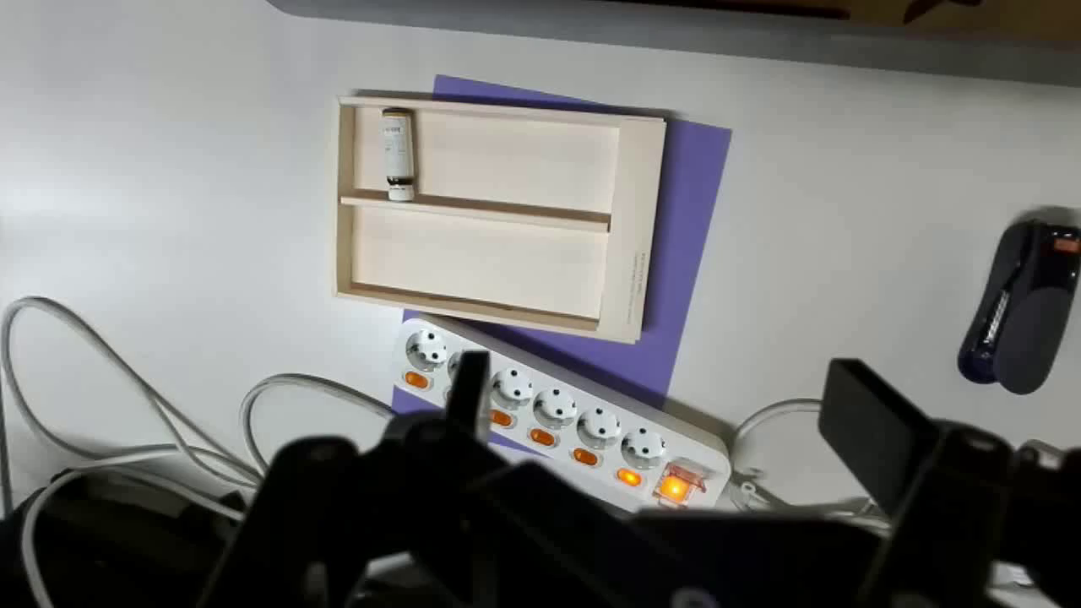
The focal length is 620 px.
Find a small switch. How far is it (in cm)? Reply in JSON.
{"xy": [628, 477], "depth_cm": 54.5}
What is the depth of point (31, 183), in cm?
63.2
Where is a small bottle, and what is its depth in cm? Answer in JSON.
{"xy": [399, 153], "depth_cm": 53.7}
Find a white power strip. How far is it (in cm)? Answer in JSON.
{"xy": [578, 396], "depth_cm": 53.5}
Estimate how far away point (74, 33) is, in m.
0.586
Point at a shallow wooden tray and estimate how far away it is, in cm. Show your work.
Position in the image: (631, 229)
Endpoints: (336, 186), (654, 229)
Size in the image = √((654 − 336)² + (229 − 186)²) = 321 px
True size ≈ 28.7 cm
Distance = focal length × true size ÷ size in the image = 620 × 28.7 ÷ 321 = 55.4 cm
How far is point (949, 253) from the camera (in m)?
0.493
